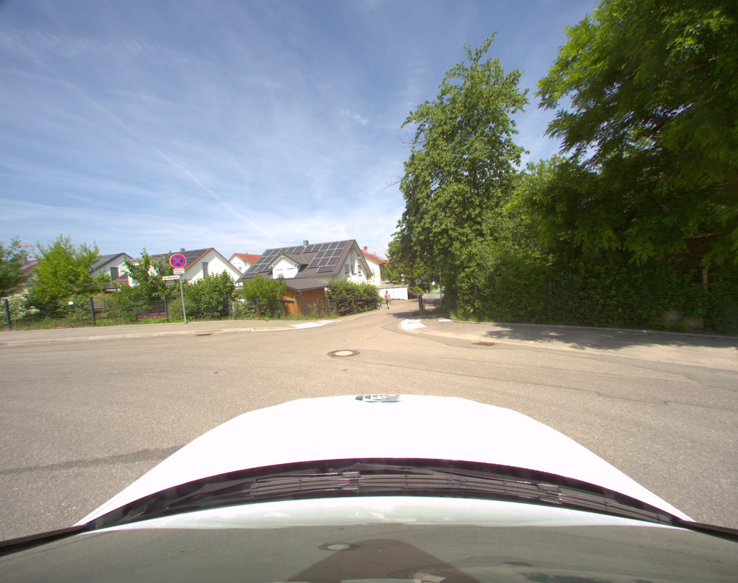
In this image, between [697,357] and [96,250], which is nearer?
[697,357]

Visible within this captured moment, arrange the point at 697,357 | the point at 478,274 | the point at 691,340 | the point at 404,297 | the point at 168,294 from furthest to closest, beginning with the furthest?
the point at 404,297 → the point at 168,294 → the point at 478,274 → the point at 691,340 → the point at 697,357

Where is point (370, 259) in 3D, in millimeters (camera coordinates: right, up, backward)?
(-667, 5546, -51605)

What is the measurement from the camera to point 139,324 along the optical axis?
11719mm

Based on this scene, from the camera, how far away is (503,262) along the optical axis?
10.4 m

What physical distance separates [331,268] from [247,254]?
42529 millimetres

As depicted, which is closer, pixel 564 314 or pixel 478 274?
pixel 564 314

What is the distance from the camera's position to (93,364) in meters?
6.12

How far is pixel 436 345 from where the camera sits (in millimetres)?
7123

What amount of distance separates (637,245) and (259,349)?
9522 mm

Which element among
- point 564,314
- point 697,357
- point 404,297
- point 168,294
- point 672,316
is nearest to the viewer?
point 697,357

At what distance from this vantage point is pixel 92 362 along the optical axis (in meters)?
6.30

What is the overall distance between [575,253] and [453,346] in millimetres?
5022

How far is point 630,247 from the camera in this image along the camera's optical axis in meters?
6.61

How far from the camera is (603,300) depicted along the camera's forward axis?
7.78 meters

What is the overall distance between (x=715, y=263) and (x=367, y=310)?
19.5 metres

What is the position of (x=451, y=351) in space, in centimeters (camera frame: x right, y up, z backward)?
(184, -143, -652)

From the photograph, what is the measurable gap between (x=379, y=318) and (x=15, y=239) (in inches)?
798

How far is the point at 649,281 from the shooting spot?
713 centimetres

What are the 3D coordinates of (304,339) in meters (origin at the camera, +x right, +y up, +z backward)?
(-2.18, -1.54, -8.65)

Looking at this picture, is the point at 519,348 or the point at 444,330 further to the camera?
the point at 444,330

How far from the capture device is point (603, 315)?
783 centimetres

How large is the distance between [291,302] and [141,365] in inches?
371
